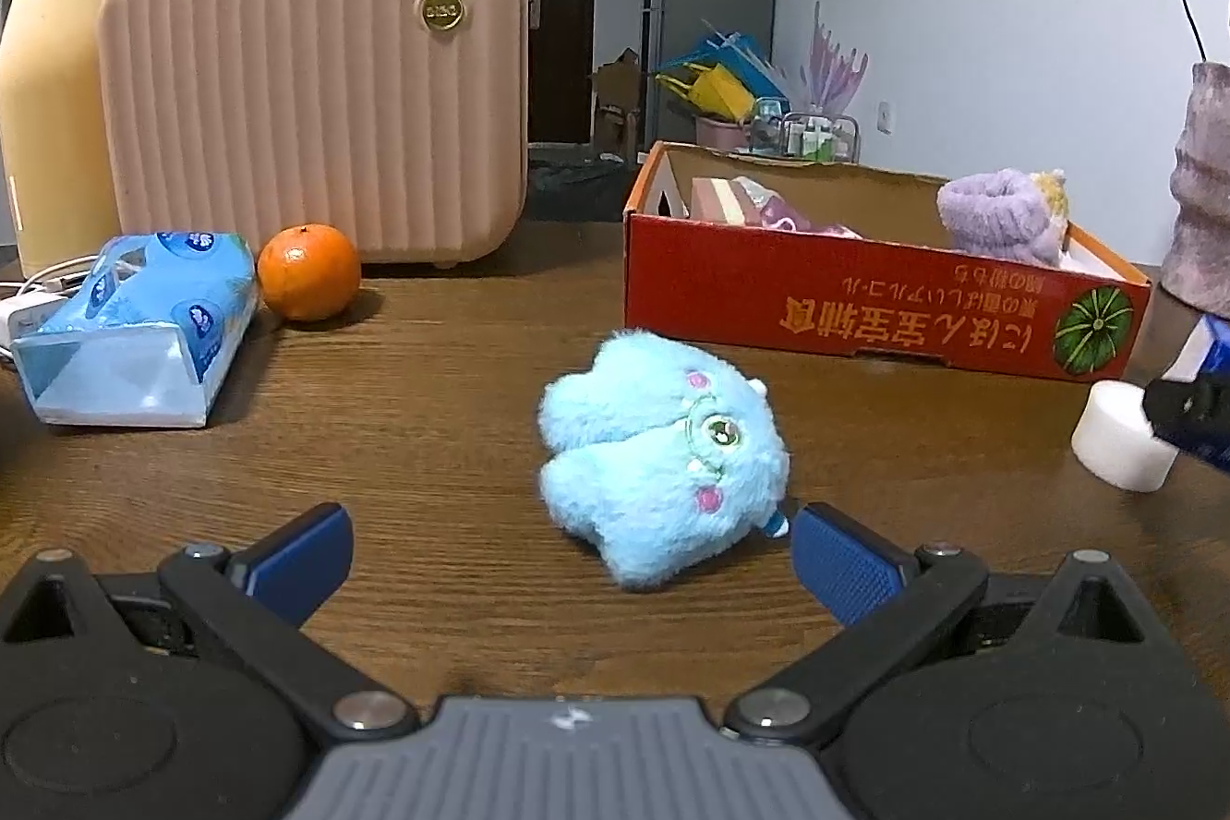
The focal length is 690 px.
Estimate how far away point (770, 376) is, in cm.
35.2
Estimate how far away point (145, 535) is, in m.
0.226
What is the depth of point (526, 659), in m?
0.193
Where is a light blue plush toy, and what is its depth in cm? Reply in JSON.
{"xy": [664, 463], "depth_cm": 22.5}
